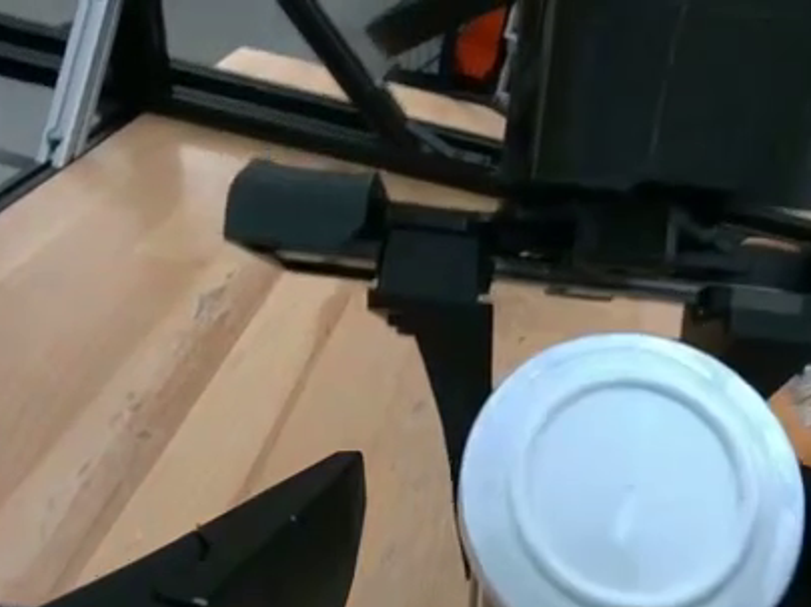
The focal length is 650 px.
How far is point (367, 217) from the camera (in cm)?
14.5
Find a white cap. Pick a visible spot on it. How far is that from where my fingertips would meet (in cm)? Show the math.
Where the fingertips would meet: at (548, 473), depth ≈ 10.9 cm
White cap: at (631, 483), depth ≈ 7.7 cm
Ahead = object depth − fingertip depth = 7.7 − 10.9 = -3.2 cm
Right of the fingertips ≈ 0.7 cm
Down from the fingertips ≈ -0.4 cm
Distance = √(ahead² + right² + down²) = √((-3.2)² + 0.7² + (-0.4)²) = 3.3 cm
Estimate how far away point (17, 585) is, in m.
0.25
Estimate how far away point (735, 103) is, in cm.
9.9
